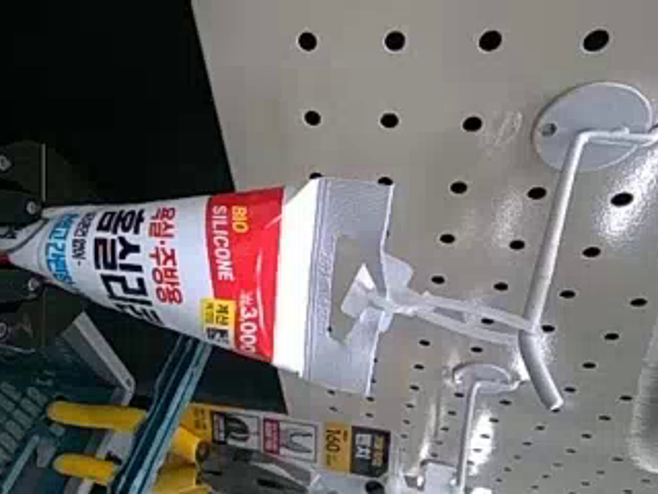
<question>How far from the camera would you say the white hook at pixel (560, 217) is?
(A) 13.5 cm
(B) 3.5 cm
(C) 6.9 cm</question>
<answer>A</answer>
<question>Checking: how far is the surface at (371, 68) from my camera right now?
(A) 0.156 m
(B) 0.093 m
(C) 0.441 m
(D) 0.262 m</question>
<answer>A</answer>
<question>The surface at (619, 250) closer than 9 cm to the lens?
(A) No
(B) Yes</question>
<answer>A</answer>
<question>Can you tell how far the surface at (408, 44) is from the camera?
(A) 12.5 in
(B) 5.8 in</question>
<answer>B</answer>
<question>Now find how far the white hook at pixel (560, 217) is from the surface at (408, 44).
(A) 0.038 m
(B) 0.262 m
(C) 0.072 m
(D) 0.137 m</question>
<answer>C</answer>
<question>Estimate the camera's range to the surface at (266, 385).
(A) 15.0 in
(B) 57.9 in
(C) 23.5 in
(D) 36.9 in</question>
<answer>A</answer>
